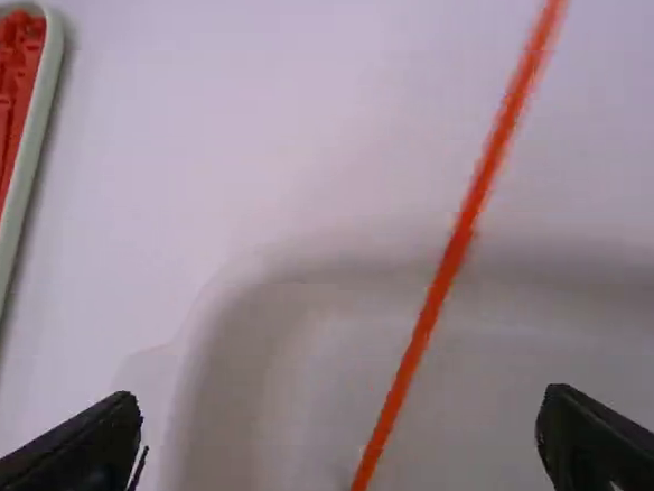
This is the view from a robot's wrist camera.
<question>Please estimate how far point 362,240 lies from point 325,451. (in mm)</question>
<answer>78 mm</answer>
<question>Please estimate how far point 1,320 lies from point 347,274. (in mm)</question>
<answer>196 mm</answer>
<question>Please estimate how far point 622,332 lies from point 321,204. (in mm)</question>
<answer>113 mm</answer>
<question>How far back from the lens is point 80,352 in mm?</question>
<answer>210 mm</answer>
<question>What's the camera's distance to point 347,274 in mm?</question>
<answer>160 mm</answer>
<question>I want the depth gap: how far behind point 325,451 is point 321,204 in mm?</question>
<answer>24 mm</answer>
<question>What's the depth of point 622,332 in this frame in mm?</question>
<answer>129 mm</answer>
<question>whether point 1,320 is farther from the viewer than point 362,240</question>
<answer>yes</answer>
